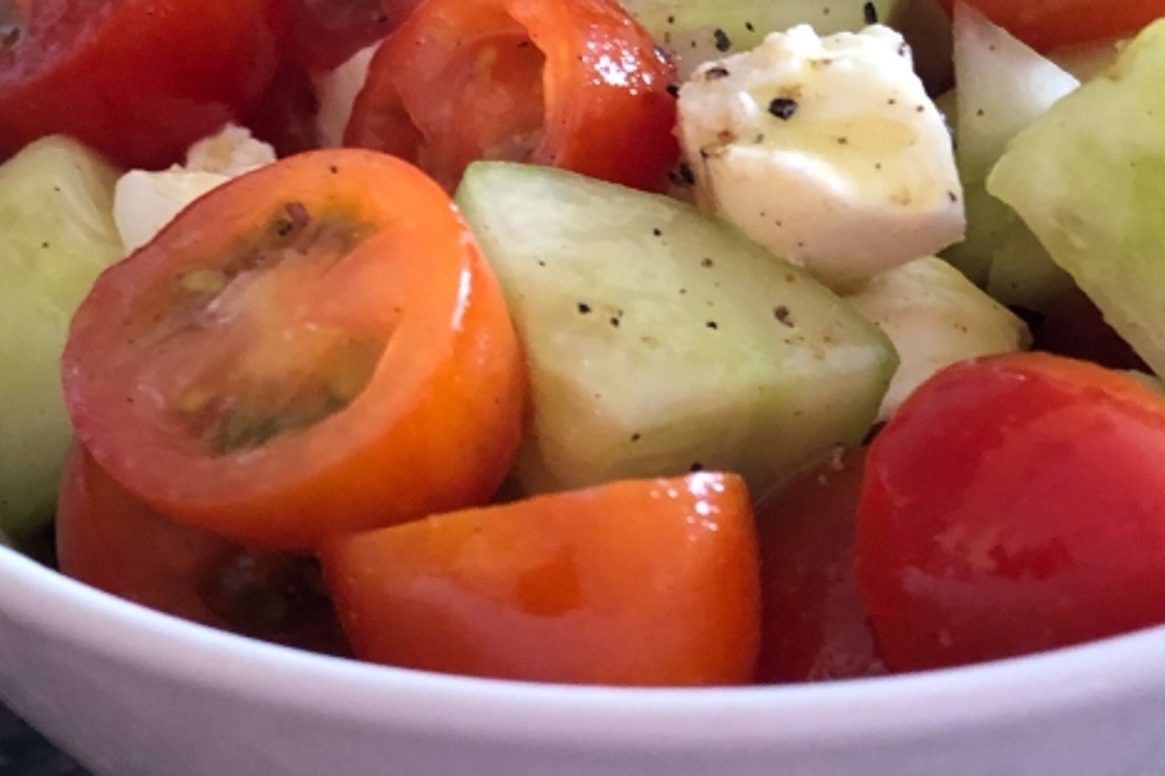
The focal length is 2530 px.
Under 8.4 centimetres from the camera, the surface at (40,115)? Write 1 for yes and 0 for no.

0

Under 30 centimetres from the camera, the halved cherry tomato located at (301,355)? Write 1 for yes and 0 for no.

1

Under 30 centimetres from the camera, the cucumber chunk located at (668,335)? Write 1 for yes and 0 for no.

1

